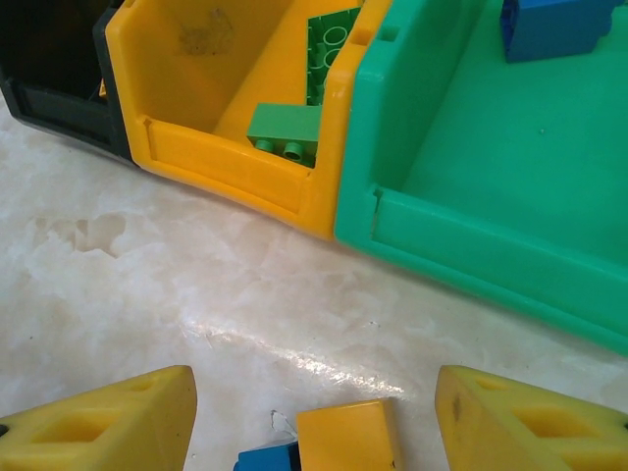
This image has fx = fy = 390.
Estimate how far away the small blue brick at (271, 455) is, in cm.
14.3
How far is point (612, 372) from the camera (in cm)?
14.2
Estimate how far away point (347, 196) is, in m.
0.143
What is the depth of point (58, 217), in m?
0.252
